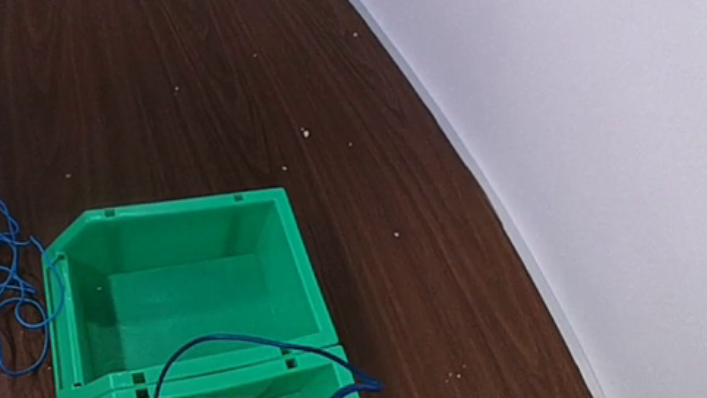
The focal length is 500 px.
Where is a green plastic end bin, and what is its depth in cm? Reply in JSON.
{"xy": [161, 275], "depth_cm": 38.0}
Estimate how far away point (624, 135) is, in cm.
37.4
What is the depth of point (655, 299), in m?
0.36
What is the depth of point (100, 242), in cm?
33.1
